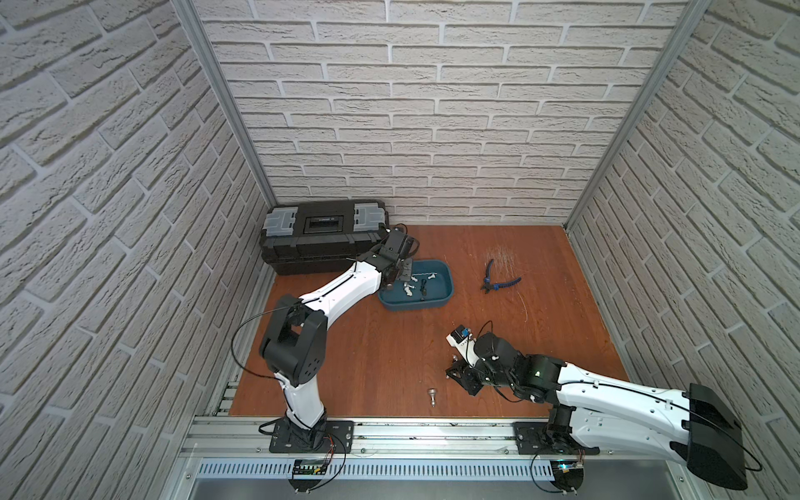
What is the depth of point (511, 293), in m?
1.027
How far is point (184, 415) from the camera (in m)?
0.744
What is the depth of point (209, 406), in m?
0.840
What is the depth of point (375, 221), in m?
0.989
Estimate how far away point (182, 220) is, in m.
0.717
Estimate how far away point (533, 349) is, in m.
0.910
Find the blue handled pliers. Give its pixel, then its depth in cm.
(487, 286), 103.2 cm
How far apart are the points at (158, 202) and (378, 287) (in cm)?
50.6
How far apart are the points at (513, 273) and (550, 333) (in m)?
0.235
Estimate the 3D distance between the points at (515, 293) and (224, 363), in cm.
94.3
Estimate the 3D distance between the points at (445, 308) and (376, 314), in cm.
22.6
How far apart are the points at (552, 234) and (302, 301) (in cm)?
104.0
